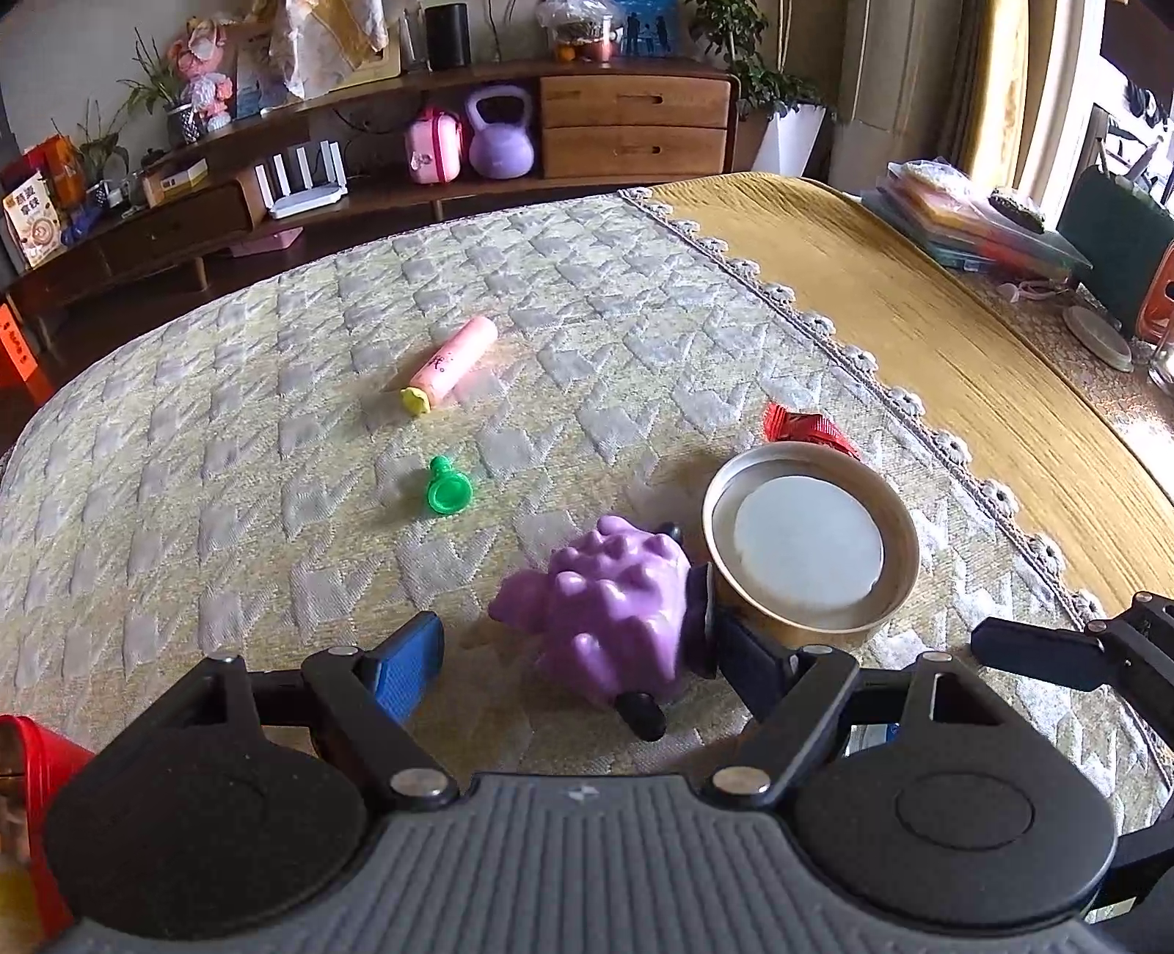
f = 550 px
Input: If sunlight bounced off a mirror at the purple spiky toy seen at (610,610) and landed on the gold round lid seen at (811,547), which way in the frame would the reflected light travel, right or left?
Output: Right.
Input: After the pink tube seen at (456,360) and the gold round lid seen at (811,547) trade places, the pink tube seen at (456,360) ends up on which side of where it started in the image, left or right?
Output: Right.
